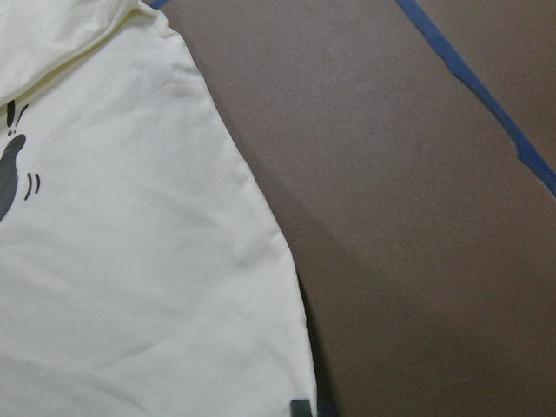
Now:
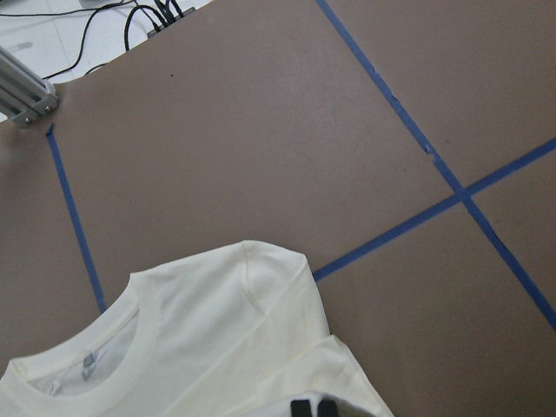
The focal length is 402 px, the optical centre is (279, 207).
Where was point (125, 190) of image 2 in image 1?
out of view
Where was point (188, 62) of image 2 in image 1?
out of view
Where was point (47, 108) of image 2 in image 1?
out of view
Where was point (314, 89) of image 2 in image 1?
out of view
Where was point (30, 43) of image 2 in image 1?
out of view
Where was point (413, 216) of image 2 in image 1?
out of view
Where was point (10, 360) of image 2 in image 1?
out of view
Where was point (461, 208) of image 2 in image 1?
out of view
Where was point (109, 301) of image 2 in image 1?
out of view
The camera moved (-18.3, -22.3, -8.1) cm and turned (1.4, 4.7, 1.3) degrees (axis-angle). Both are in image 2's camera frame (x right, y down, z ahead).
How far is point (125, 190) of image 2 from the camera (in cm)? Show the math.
Match in image 1: out of view, so can't triangulate
Depth by eye ~ 49.2 cm
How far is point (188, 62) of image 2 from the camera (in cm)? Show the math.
Match in image 1: out of view, so can't triangulate
Depth by eye ~ 53.2 cm
